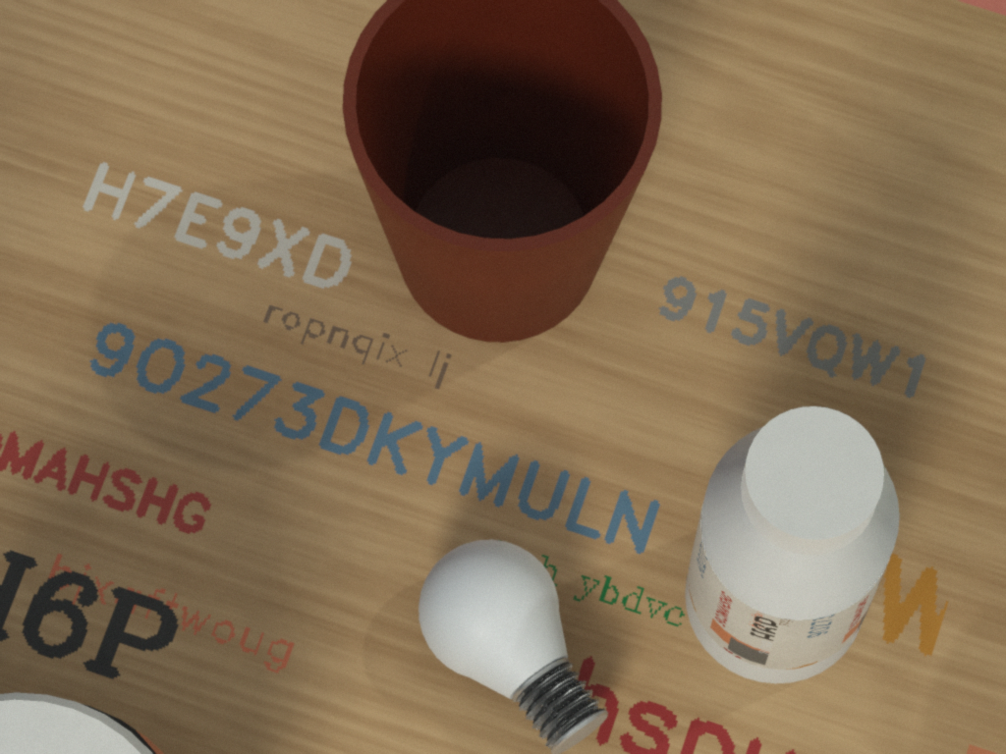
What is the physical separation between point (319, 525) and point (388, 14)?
136 mm

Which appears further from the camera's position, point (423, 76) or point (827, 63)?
point (827, 63)

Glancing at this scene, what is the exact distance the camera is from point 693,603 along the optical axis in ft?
2.916

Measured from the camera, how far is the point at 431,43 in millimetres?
874

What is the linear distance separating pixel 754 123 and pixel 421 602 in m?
0.156

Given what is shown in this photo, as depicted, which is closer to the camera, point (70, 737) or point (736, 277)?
point (70, 737)

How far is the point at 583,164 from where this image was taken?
0.916m

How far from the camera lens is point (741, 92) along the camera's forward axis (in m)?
0.947

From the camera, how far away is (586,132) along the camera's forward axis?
2.959 ft

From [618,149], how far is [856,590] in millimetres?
125

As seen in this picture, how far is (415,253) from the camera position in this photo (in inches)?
33.89

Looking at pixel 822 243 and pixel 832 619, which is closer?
pixel 832 619

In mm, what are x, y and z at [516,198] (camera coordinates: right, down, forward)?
(3, -45, 933)

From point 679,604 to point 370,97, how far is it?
0.148 metres

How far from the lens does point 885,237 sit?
93.5 centimetres

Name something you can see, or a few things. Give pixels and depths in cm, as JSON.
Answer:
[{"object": "bottle", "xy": [791, 546], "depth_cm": 80.9}]

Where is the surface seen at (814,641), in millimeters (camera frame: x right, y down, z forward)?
(72, 61, 862)

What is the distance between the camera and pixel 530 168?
936 millimetres
